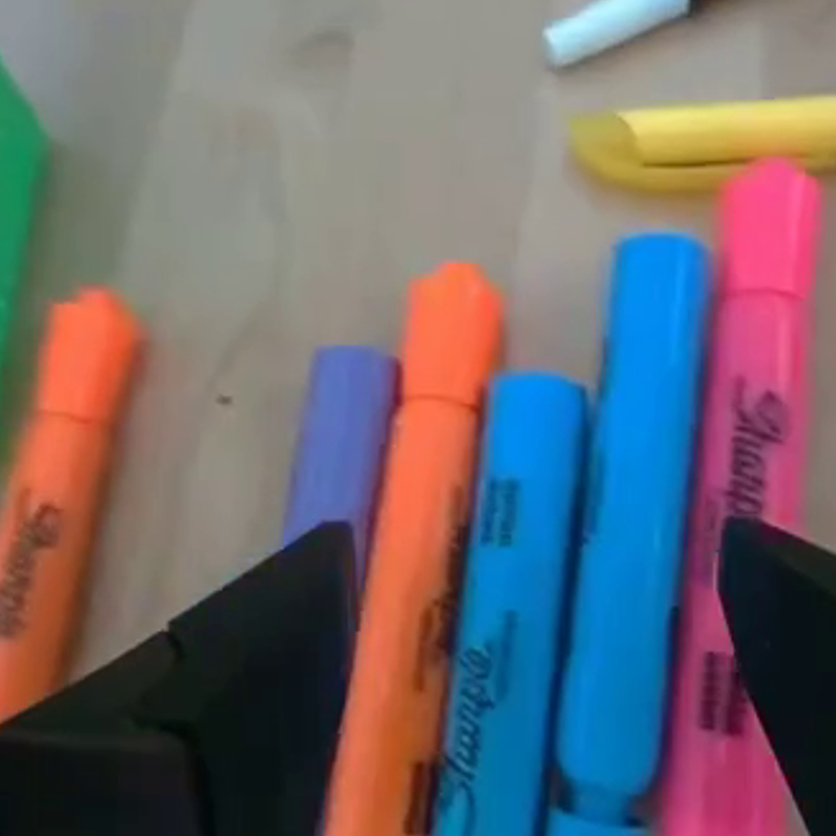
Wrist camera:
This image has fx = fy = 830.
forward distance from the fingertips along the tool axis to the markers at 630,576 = 17 mm
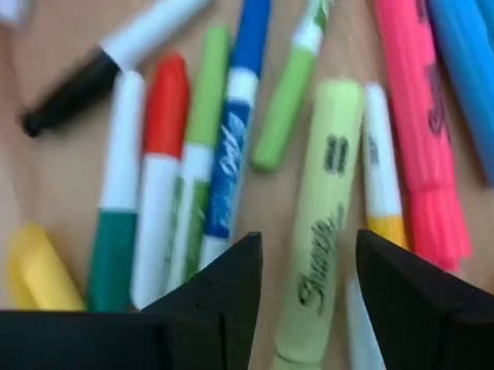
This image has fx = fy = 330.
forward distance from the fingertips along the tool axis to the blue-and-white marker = 23 mm
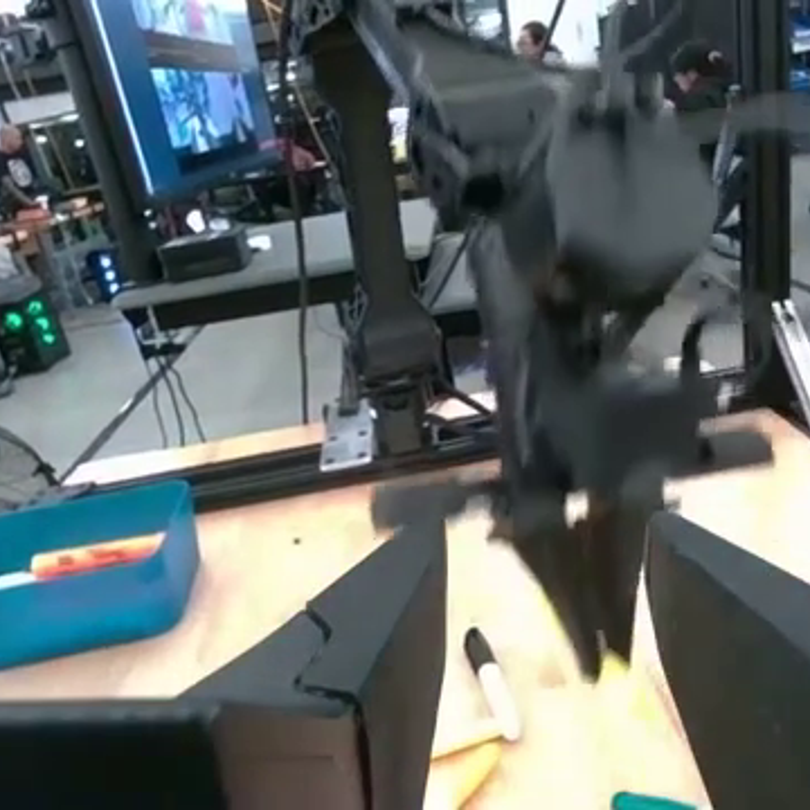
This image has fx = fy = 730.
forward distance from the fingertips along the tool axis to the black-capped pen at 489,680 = 244 mm
